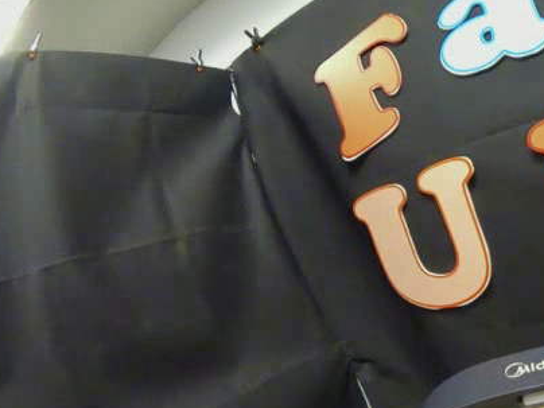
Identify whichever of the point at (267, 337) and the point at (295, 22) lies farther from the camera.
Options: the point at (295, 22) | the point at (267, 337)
the point at (295, 22)
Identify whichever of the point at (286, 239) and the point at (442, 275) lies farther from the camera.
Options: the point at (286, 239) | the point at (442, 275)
the point at (286, 239)
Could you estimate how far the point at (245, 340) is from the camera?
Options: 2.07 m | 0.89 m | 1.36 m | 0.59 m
0.89 m
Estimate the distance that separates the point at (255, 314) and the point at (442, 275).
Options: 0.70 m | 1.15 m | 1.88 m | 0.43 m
0.43 m
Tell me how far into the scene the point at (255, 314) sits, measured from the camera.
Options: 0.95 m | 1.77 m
0.95 m
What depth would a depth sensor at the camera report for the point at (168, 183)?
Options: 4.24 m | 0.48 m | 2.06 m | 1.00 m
1.00 m
